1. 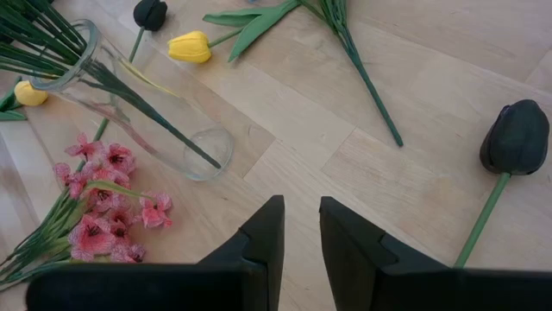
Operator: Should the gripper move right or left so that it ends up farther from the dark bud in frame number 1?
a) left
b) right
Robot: a)
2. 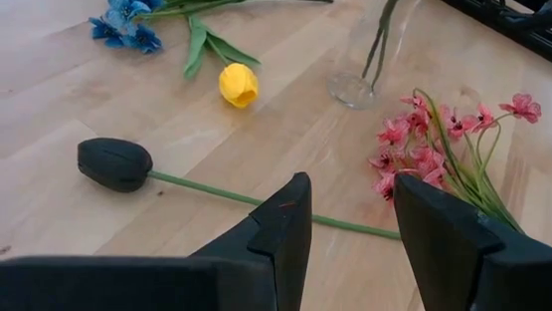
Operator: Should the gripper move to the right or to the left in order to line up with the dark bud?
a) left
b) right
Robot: a)
